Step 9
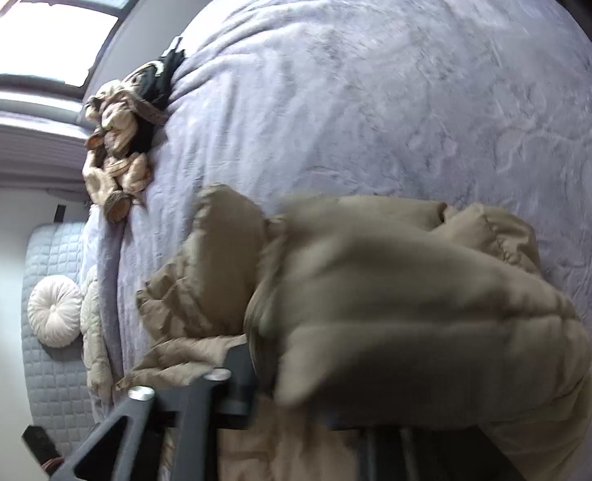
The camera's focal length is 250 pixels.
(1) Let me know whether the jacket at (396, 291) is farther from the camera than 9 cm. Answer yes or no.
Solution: No
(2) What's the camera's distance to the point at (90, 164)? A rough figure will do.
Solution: 65 cm
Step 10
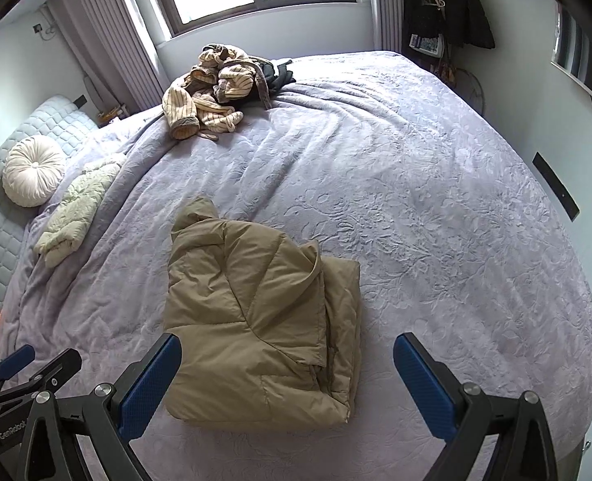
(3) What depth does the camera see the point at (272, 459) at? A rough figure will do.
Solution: 25 cm
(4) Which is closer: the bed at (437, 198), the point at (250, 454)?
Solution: The point at (250, 454)
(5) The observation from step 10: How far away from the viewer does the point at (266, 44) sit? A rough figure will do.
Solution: 131 cm
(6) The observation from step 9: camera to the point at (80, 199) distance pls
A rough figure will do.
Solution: 158 cm
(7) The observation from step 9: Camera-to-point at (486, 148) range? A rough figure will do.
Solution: 13 cm
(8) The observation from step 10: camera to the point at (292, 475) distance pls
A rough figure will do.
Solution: 23 cm
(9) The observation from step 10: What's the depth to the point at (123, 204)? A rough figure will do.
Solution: 62 cm
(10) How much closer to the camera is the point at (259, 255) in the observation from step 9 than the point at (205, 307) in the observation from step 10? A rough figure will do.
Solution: 16 cm
